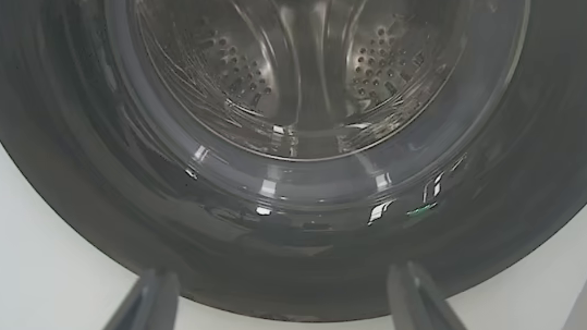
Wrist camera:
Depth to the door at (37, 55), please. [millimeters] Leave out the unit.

359

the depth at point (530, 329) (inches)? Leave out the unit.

20.5

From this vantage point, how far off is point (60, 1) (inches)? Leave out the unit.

14.0

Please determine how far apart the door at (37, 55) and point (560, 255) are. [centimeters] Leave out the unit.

45.7

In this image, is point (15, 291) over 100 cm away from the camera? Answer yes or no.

No

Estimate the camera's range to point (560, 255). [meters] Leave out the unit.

0.477

